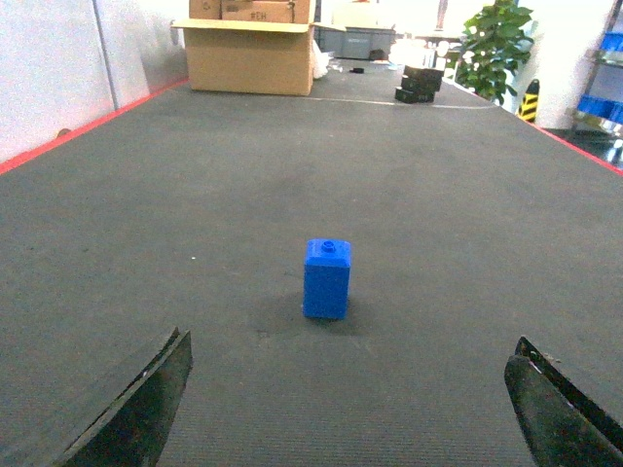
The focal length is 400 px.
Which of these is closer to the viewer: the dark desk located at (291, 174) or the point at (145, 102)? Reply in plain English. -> The dark desk located at (291, 174) is closer.
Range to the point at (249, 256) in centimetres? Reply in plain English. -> Depth: 50 cm.
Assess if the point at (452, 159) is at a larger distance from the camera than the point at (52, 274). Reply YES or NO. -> YES
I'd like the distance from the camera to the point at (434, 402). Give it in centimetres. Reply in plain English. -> Roughly 33 cm from the viewpoint.
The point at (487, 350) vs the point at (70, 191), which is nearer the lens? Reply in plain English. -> Going with the point at (487, 350).
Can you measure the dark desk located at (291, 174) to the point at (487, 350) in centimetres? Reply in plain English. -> roughly 50 cm
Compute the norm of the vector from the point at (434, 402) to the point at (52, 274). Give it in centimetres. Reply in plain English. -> Estimated: 44 cm.
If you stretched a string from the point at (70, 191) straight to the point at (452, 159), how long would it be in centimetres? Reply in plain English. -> Looks like 78 cm.
